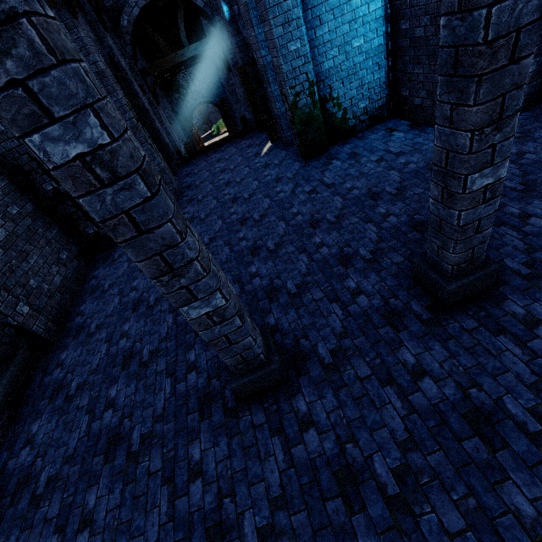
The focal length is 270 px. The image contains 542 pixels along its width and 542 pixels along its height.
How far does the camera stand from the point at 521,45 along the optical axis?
1.97m

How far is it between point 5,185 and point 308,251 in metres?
7.87

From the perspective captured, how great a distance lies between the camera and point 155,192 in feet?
6.44

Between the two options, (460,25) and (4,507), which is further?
(4,507)

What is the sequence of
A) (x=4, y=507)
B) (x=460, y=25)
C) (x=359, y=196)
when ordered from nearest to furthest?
(x=460, y=25) < (x=4, y=507) < (x=359, y=196)

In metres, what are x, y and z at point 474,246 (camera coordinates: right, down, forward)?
(2.41, -0.29, 3.21)

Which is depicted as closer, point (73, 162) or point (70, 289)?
point (73, 162)

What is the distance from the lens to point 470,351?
329 centimetres

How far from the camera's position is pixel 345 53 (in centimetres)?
754

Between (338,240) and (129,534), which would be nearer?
(129,534)

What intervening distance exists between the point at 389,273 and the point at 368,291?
0.50 meters

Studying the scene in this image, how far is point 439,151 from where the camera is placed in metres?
2.73

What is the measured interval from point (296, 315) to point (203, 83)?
78.6 feet

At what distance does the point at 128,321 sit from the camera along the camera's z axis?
19.5 feet

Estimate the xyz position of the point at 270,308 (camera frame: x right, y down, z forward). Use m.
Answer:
(-0.01, 0.67, 4.84)

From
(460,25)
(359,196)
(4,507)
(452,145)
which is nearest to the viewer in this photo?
(460,25)

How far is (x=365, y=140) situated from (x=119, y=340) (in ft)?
28.7

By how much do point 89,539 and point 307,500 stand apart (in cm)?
270

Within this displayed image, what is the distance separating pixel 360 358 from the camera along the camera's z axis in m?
3.67

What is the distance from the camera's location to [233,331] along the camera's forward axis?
2980mm

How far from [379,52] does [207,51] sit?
1035 centimetres

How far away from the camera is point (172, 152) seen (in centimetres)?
1277

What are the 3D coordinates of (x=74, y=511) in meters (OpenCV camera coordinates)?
(-2.53, 3.11, 3.50)
